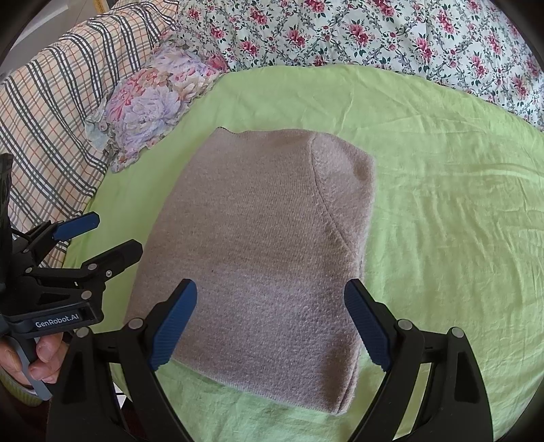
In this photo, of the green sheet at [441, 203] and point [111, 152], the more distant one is point [111, 152].
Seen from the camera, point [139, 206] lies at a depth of 319 mm.
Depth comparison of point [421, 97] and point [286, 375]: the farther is point [421, 97].
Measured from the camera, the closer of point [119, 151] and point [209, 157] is point [209, 157].
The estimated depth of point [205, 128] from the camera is 396 mm.
